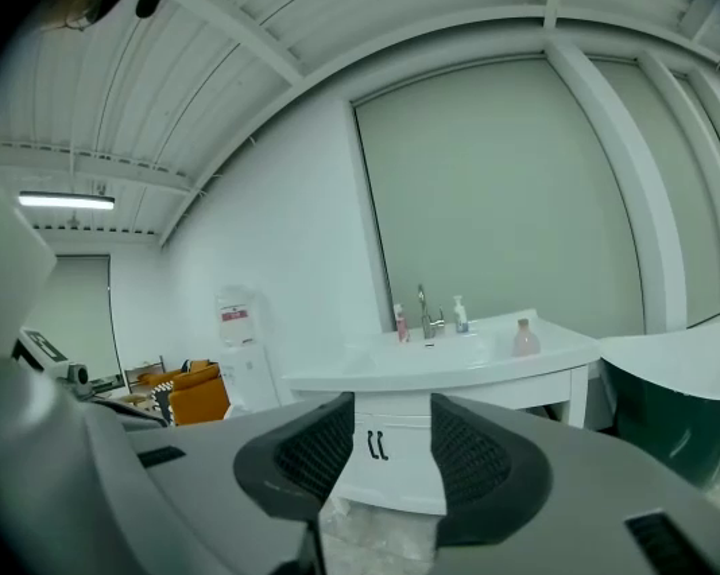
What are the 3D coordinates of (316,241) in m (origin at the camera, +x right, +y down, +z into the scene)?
(-0.273, -0.283, 1.248)

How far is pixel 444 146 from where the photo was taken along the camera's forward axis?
1.022m

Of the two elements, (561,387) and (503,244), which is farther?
(503,244)

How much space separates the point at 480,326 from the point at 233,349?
160.8 cm

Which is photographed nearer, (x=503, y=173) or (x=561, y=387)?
(x=561, y=387)

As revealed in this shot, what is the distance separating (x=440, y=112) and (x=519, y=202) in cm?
79.2

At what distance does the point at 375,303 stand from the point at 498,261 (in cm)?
68.8

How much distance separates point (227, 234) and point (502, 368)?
2238mm

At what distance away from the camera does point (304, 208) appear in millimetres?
1299

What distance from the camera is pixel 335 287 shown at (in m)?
1.189

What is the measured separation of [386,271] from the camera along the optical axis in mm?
1197

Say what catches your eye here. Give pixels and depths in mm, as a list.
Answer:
- round bottle [526, 338]: 434 mm

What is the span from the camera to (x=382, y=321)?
107.9 centimetres

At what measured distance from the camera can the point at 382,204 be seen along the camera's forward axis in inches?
47.58

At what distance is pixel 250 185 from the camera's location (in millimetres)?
1621

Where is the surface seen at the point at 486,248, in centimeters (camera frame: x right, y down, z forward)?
(65.5, -21.1, 93.4)

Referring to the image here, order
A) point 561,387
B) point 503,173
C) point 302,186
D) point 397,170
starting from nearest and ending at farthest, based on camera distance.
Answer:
point 561,387 → point 503,173 → point 397,170 → point 302,186

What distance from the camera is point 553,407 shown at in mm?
409
